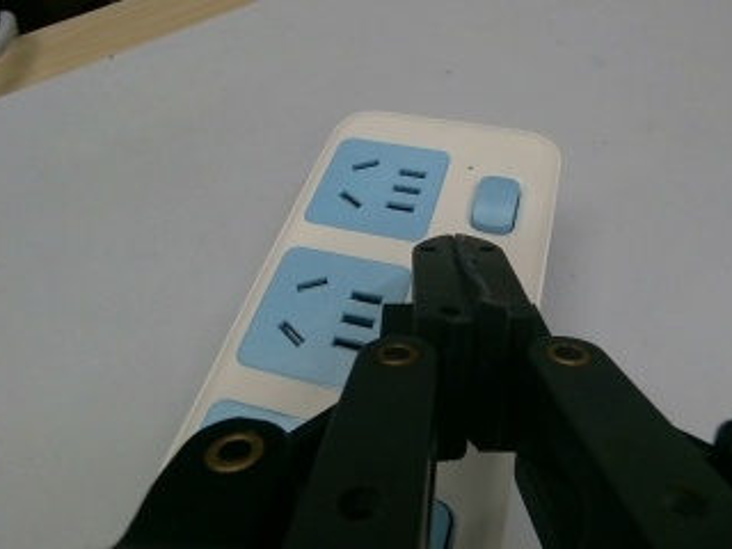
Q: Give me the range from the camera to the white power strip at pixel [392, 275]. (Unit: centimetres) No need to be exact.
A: Roughly 12 centimetres.
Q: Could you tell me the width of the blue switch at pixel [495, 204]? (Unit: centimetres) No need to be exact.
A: Roughly 1 centimetre.
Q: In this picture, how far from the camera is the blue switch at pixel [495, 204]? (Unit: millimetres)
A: Roughly 130 millimetres.
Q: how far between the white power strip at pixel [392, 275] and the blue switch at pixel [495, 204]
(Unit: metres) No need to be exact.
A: Roughly 0.03 metres.
